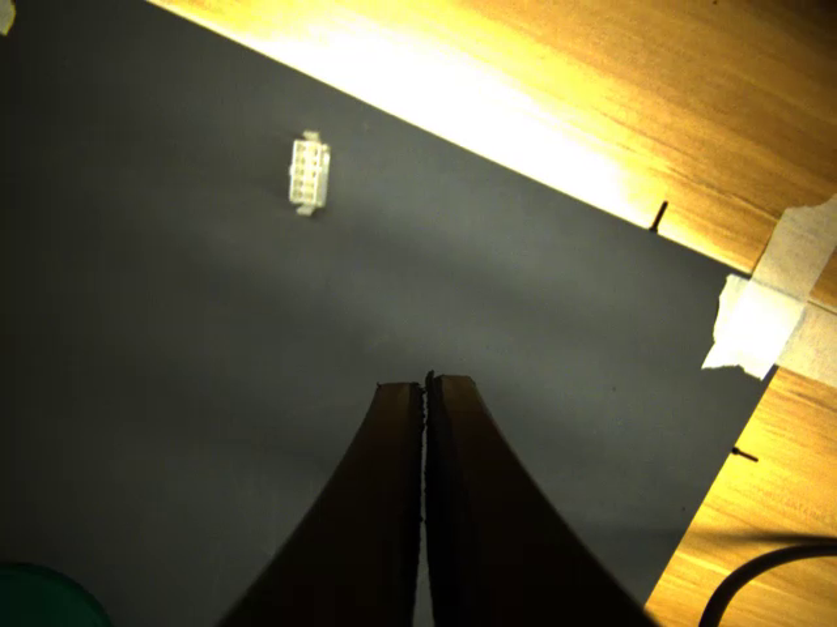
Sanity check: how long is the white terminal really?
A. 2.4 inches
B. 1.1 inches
B. 1.1 inches
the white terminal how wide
0.5 inches
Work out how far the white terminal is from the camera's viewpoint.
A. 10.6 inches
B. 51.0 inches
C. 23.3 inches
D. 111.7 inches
A. 10.6 inches
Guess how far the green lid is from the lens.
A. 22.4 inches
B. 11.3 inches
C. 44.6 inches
B. 11.3 inches
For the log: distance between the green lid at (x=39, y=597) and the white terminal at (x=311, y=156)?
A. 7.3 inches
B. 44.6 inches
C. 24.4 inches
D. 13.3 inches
A. 7.3 inches
